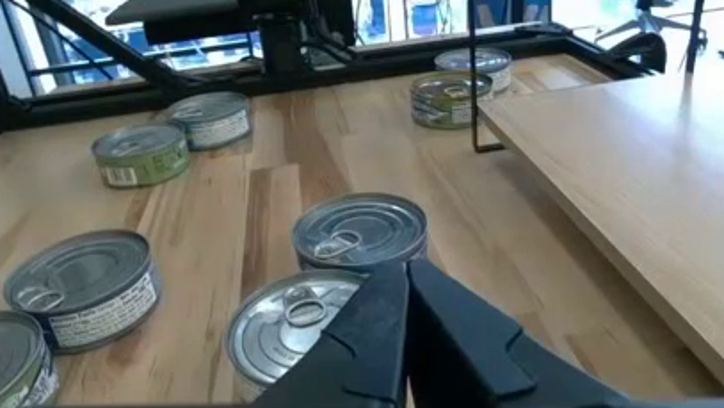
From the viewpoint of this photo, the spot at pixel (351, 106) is 66.3 centimetres away.
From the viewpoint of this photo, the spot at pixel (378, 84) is 72.1 centimetres away.
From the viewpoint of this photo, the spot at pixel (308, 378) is 6.3 centimetres away.
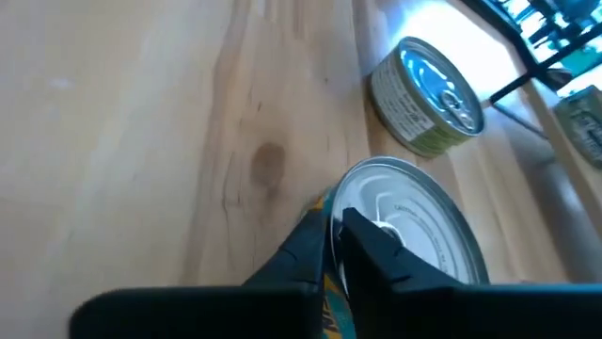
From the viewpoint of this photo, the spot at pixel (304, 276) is 6.2 centimetres away.
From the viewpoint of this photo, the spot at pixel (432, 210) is 14.7 centimetres away.
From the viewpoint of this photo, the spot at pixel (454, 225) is 14.9 centimetres away.
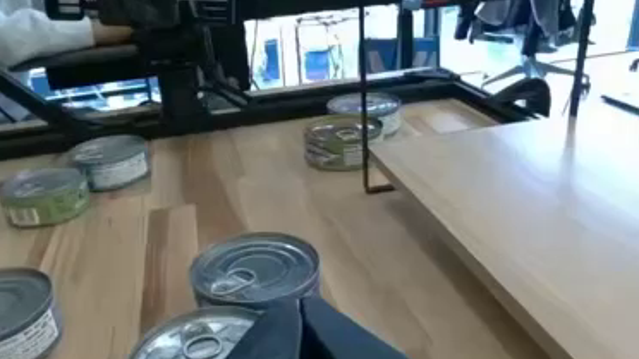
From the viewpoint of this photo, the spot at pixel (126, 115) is 72.9 centimetres away.
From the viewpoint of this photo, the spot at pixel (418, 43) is 319.2 centimetres away.
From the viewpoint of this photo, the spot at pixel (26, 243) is 46.8 centimetres away.
